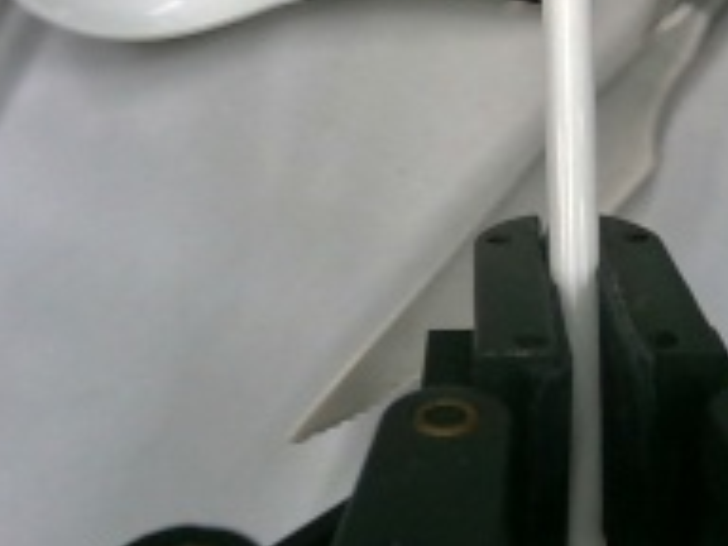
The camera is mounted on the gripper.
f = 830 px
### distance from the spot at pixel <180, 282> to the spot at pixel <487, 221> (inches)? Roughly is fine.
3 inches.

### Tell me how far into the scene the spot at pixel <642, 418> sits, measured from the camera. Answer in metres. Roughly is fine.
0.07 metres.

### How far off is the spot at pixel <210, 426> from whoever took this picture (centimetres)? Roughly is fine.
19 centimetres.

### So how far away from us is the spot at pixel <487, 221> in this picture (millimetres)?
188 millimetres.

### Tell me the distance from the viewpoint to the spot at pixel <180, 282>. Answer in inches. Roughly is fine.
8 inches.

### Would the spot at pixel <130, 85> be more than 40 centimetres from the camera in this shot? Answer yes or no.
No.

